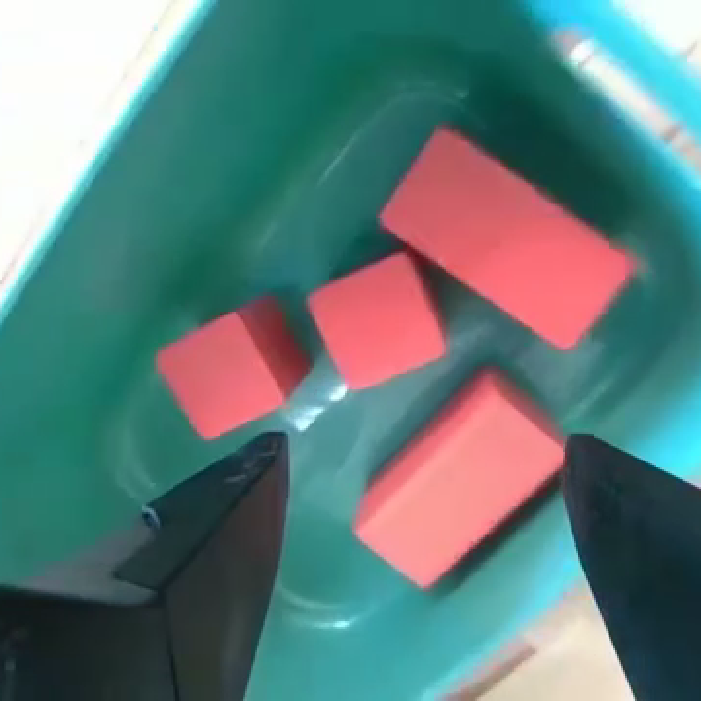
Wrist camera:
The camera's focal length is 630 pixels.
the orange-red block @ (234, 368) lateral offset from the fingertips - 0.051 metres to the left
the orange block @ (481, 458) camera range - 0.176 metres
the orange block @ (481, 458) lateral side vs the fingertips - Right
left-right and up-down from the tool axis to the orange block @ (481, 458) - 0.018 metres to the right, 0.031 metres down
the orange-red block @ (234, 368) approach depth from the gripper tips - 0.069 metres
